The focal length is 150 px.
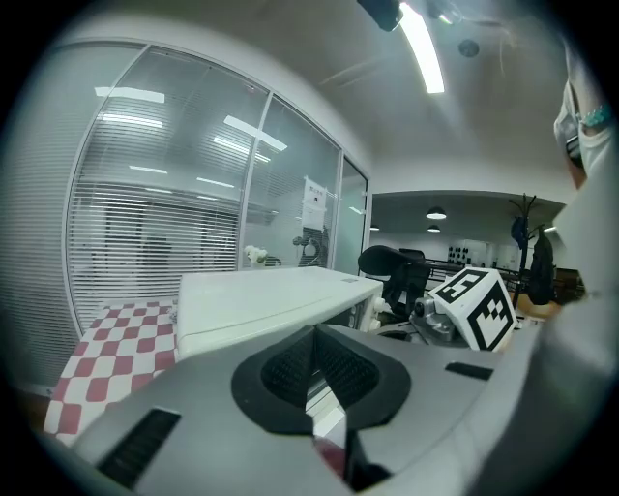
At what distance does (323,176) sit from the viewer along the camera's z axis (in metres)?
1.43

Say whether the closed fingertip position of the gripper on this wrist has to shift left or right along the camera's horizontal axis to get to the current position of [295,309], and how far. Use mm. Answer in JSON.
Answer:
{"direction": "left", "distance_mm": 28}

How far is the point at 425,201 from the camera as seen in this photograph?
3057 millimetres

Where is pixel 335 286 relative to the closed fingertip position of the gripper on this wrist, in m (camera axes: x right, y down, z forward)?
(0.045, 0.027, 0.195)

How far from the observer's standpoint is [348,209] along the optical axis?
1916 mm

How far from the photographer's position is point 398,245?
190.73 inches

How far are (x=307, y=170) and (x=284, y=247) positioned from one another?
74.3 cm

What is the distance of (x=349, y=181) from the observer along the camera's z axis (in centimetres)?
187.6

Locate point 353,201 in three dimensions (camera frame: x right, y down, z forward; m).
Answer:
(0.620, -0.681, 2.008)

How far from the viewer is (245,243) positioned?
3.026 feet

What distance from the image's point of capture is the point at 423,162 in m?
1.81

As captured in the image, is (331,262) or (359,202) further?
(359,202)

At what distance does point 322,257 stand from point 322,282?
1231 millimetres

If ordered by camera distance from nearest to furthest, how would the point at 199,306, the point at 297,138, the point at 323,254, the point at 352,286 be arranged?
1. the point at 199,306
2. the point at 352,286
3. the point at 297,138
4. the point at 323,254

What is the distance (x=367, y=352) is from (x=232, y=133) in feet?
3.91

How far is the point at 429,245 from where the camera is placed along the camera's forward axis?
423.5 centimetres

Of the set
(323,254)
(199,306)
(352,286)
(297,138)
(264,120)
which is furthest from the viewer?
(323,254)

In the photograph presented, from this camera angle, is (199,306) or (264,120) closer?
(199,306)

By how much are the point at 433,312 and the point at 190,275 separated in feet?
1.38

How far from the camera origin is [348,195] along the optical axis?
6.183 ft

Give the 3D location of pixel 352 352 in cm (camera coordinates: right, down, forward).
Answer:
(2.3, 5.6, 6.8)

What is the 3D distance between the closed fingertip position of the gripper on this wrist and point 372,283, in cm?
27.8

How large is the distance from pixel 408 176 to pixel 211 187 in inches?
104.23

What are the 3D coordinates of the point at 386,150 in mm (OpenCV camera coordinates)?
(1355, -1762, 2147)

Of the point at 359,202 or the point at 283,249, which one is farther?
the point at 359,202

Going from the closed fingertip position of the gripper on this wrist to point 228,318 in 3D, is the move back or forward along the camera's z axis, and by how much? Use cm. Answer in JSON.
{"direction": "forward", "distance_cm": 3.3}

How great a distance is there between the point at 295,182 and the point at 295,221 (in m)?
0.33
